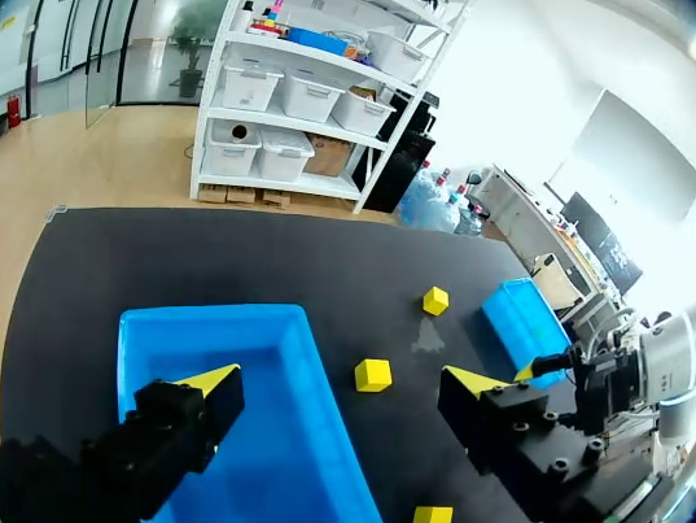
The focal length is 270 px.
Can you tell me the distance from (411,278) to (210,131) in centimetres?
131.5

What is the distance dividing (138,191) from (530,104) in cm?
378.4

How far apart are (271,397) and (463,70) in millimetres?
2749

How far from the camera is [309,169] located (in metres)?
1.689

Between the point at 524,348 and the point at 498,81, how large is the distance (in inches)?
110.63

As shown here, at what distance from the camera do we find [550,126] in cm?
249.0

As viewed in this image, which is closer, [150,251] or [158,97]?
[150,251]

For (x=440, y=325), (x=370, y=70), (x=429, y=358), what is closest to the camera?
(x=429, y=358)

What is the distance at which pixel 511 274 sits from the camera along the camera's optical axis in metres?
0.706

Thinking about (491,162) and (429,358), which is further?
(491,162)

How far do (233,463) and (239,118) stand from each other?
1372mm

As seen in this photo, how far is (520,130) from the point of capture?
8.158ft

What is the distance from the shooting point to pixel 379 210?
6.697 ft

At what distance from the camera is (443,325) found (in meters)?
0.424

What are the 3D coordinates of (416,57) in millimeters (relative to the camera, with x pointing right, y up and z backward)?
(389, 1135, -1176)

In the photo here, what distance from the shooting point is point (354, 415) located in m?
0.265

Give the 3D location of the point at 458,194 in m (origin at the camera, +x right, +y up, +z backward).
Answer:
(0.841, 0.518, -1.925)

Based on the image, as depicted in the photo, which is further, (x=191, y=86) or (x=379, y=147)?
(x=191, y=86)

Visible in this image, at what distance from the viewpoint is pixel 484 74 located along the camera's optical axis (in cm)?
193.9

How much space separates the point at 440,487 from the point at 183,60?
3206 millimetres

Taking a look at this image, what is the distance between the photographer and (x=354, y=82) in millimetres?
1587

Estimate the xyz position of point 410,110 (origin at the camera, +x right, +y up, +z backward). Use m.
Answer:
(0.372, 0.892, -1.416)

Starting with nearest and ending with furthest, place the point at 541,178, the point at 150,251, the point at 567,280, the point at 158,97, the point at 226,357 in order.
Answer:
1. the point at 226,357
2. the point at 150,251
3. the point at 567,280
4. the point at 158,97
5. the point at 541,178
